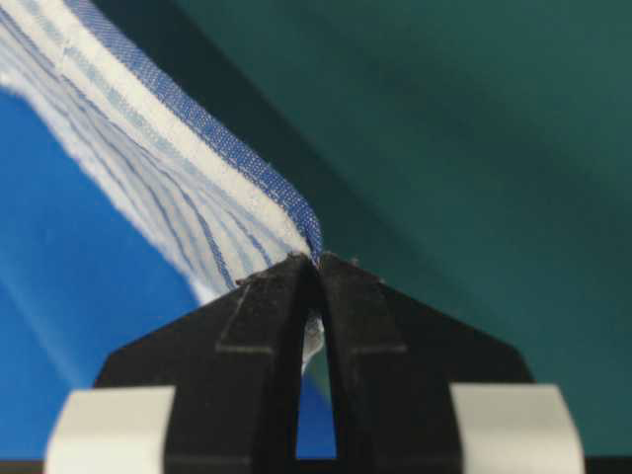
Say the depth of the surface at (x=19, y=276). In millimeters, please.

429

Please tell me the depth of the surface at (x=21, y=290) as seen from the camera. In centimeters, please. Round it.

42

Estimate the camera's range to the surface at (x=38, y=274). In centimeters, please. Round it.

43

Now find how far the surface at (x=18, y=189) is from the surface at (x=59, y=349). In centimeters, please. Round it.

11

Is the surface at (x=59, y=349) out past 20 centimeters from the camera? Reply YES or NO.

YES

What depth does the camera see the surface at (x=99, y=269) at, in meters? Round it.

0.45

